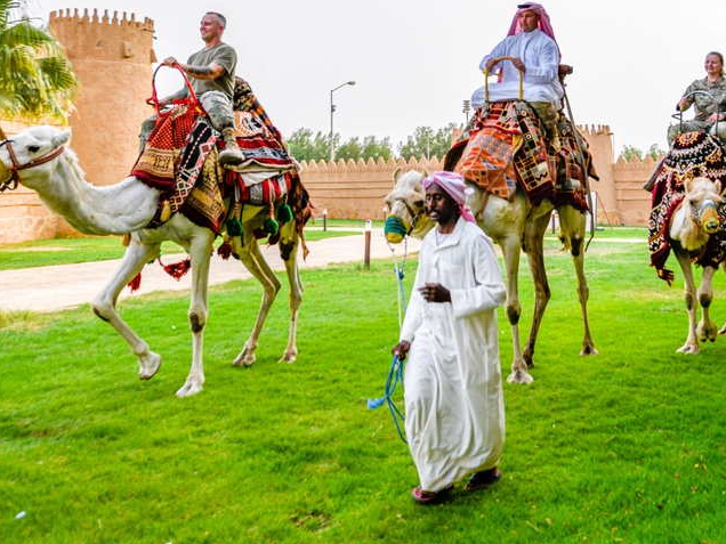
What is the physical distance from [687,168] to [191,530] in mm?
6536

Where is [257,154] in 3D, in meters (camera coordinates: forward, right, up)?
(6.67, -0.99, 1.10)

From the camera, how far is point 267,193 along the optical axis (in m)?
6.62

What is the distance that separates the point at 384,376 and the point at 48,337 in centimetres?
420

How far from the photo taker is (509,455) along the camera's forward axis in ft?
15.0

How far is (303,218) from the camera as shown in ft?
25.8

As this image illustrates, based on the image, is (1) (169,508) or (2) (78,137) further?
(2) (78,137)

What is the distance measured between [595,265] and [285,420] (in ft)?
41.9

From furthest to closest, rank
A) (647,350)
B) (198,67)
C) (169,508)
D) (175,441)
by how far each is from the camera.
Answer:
(647,350) > (198,67) > (175,441) > (169,508)

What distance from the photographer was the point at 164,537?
3403mm

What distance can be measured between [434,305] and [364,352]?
373cm

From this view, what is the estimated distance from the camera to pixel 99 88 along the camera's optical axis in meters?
27.6

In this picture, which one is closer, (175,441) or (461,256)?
(461,256)

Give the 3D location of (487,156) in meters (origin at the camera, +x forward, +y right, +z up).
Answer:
(6.12, 1.03, 0.96)

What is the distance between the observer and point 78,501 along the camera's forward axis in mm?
3733

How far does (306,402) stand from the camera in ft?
18.6

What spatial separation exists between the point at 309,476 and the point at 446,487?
81 centimetres

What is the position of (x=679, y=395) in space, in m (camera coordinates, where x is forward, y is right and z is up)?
(5.95, 2.45, -0.96)

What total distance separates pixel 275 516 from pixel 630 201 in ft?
134

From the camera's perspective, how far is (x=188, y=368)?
21.8ft

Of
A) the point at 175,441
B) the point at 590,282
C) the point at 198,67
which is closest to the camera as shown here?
the point at 175,441

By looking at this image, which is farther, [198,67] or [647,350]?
[647,350]

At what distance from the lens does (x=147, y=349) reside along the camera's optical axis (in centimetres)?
552
